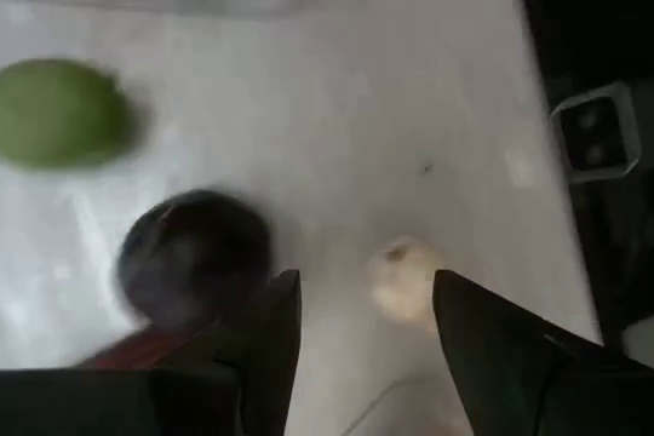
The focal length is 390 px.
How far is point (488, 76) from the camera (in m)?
0.232
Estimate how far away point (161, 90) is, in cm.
20.1
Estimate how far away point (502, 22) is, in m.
0.233
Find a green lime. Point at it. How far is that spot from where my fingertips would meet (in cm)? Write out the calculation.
Where the fingertips would meet: at (368, 290), depth ≈ 11.0 cm
Green lime: at (55, 116), depth ≈ 15.7 cm
Ahead = object depth - fingertip depth = 15.7 - 11.0 = 4.7 cm
Right of the fingertips ≈ -12.2 cm
Down from the fingertips ≈ -6.2 cm
Total distance = √(ahead² + right² + down²) = √(4.7² + (-12.2)² + (-6.2)²) = 14.5 cm
